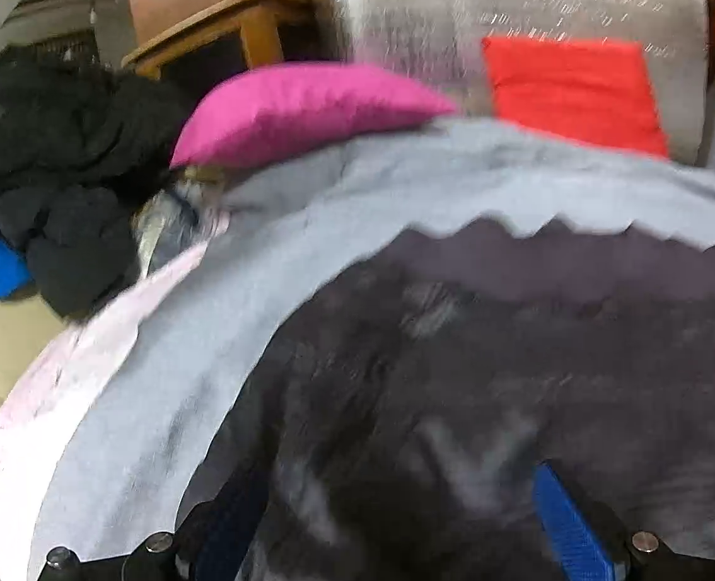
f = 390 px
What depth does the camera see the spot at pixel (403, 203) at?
47.8 centimeters
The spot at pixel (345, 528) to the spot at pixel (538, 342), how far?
11.8 centimeters
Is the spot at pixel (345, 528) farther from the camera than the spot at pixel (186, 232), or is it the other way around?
the spot at pixel (186, 232)
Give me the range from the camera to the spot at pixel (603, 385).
13.1 centimeters
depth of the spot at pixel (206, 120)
47.3 centimeters
